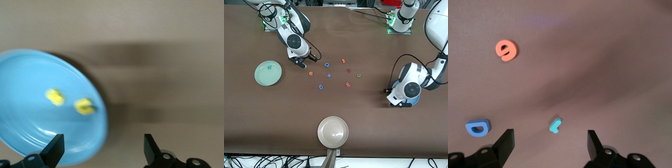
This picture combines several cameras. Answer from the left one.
Query: How far from the camera would you say the blue plate at pixel column 28, row 133 is?
Result: Approximately 24.2 centimetres
Query: Please say if the blue plate at pixel column 28, row 133 is on the left or right of the tool.
Result: Left
